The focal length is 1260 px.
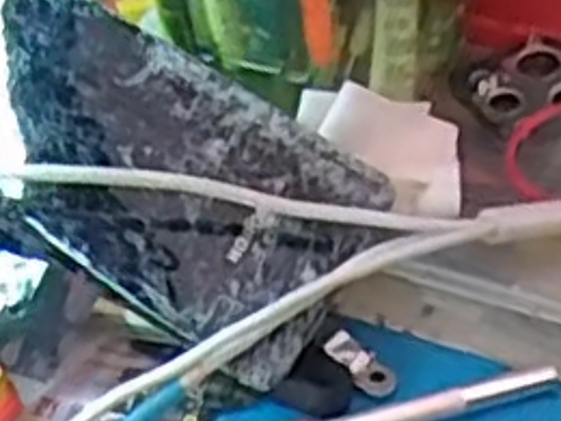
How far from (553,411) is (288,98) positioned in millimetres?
119

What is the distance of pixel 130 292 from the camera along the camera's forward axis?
1.147 feet

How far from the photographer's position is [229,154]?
1.162 ft

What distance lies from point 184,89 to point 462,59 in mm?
98

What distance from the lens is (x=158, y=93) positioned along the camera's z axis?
358mm

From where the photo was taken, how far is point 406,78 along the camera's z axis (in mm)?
373

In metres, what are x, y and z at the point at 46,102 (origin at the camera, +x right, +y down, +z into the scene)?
(-0.068, -0.031, 0.360)

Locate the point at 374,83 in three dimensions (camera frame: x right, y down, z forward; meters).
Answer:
(0.027, -0.037, 0.372)

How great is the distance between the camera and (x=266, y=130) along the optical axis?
0.356m

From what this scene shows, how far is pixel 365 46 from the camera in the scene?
0.371 m

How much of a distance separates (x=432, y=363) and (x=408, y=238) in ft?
0.147

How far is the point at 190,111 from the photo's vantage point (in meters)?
0.357

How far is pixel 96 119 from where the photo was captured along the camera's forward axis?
1.174ft

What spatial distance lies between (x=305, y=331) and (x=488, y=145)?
91mm

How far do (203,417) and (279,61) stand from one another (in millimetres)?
106

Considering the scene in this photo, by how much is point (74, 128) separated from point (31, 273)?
44 millimetres

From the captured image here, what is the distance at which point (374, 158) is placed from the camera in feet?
1.186

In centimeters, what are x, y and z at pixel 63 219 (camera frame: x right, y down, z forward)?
(-6.2, 0.2, 35.6)
